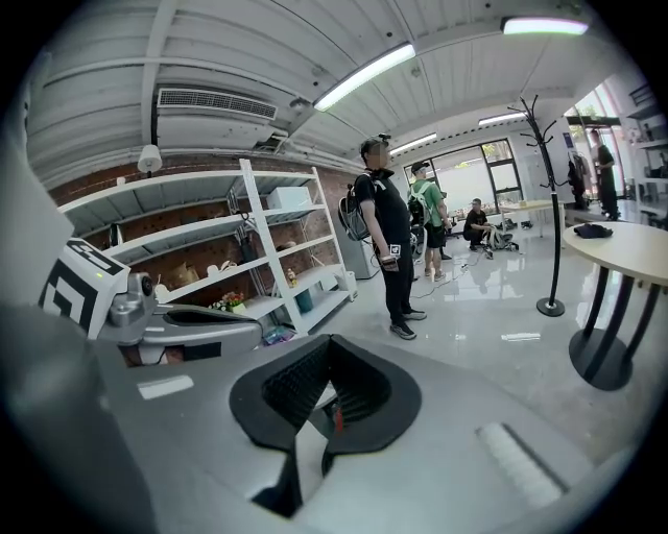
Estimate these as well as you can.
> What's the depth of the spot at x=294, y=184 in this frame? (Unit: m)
1.958m.
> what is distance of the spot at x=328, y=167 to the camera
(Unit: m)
3.128m.
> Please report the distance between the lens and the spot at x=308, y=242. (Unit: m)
1.719m.
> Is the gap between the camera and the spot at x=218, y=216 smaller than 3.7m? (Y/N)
Y.
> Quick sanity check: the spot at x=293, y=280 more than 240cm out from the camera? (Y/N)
N.
